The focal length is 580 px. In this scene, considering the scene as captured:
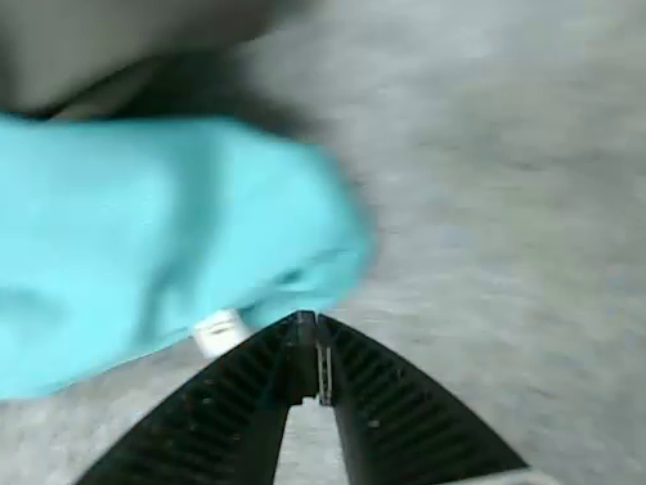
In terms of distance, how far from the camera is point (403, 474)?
85 millimetres

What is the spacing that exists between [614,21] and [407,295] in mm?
118

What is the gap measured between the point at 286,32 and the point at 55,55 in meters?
0.08

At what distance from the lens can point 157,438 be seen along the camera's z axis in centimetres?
9.1

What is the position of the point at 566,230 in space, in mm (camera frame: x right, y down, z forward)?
(88, -4, 209)

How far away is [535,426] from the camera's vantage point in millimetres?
226

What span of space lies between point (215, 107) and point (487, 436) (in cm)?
14.9

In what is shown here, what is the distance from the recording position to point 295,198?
163mm

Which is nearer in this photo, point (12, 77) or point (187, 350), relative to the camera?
point (12, 77)

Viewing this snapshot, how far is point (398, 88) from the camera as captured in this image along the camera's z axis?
0.20 meters

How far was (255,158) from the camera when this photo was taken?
16.2 cm

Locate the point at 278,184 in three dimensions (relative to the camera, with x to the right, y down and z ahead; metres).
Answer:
(-0.012, -0.016, 0.163)

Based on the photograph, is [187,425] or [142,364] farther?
[142,364]

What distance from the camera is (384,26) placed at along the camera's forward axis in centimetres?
19.4

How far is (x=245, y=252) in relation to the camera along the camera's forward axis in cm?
16.7

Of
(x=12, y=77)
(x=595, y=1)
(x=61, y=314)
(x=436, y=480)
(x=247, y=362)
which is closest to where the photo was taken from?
(x=436, y=480)

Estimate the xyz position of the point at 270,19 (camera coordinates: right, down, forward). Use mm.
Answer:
(-17, -75, 195)

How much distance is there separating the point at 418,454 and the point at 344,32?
0.15 meters

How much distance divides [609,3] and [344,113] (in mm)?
96

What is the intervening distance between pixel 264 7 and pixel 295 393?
129 millimetres

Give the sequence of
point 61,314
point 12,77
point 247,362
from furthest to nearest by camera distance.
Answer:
point 61,314, point 12,77, point 247,362

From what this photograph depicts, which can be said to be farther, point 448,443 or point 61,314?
point 61,314

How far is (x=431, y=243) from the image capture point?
212 millimetres
